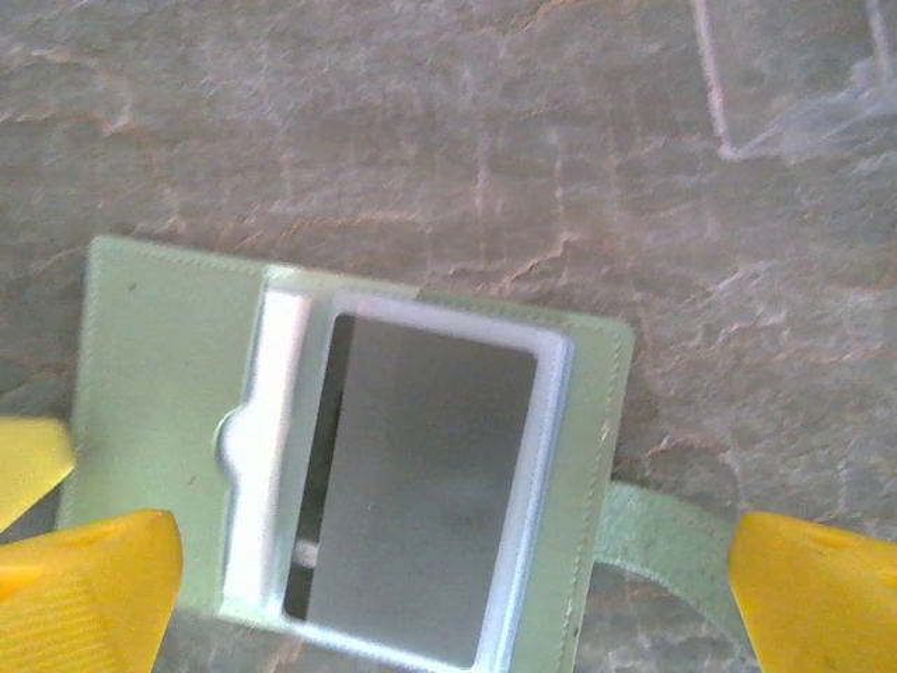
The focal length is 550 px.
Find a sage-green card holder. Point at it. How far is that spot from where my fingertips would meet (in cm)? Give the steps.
Where the fingertips would meet: pixel (456, 538), depth: about 9.3 cm
Sage-green card holder: pixel (374, 456), depth: about 14.6 cm
Ahead = object depth - fingertip depth = 14.6 - 9.3 = 5.3 cm
Right of the fingertips: about -2.1 cm
Down from the fingertips: about -0.2 cm
Straight-line distance = sqrt(ahead^2 + right^2 + down^2) = sqrt(5.3^2 + (-2.1)^2 + (-0.2)^2) = 5.7 cm
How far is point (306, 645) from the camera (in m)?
0.16
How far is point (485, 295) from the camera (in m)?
0.15
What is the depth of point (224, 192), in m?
0.16
